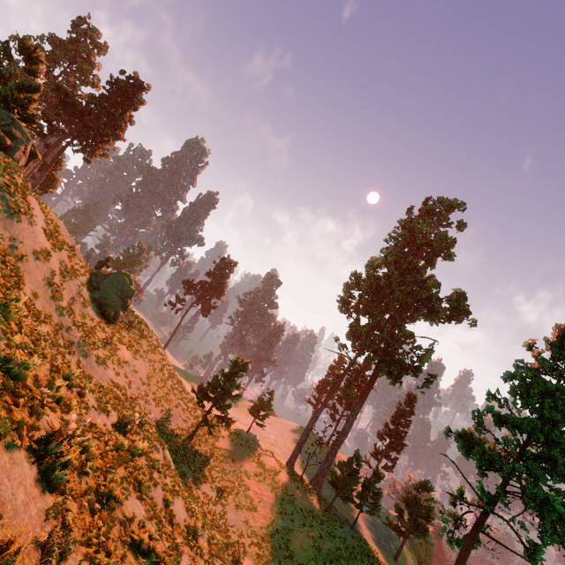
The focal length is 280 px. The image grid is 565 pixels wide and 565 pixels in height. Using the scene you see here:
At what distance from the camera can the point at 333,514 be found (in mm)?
27891

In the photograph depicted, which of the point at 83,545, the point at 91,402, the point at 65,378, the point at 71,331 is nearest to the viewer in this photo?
the point at 83,545

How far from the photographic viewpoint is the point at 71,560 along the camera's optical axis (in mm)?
4539

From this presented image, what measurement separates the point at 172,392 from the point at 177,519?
20.0 m

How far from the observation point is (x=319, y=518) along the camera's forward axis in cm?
2520

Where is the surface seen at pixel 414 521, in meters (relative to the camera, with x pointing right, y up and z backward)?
(14.64, -26.48, -31.33)

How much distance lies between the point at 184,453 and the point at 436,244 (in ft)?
120

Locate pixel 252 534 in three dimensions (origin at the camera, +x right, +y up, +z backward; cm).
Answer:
(-210, -1793, -2009)

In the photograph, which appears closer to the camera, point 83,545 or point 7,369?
point 83,545

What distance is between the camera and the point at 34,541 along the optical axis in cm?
406

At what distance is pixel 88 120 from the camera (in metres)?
38.1

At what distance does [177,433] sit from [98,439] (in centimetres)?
1900

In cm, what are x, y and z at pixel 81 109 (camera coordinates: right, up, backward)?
(-2657, 2283, -3738)

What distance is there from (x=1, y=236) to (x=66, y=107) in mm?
36889

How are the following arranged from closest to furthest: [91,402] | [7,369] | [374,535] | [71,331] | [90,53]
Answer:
1. [7,369]
2. [91,402]
3. [71,331]
4. [374,535]
5. [90,53]

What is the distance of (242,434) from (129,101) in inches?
1941

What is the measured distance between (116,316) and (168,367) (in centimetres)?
972

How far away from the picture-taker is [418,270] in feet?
117

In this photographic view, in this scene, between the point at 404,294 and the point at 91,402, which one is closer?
the point at 91,402

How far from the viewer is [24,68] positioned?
24094mm

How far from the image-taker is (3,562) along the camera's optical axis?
3.13m

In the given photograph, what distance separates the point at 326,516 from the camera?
26047 millimetres

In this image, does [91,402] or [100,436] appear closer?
[100,436]
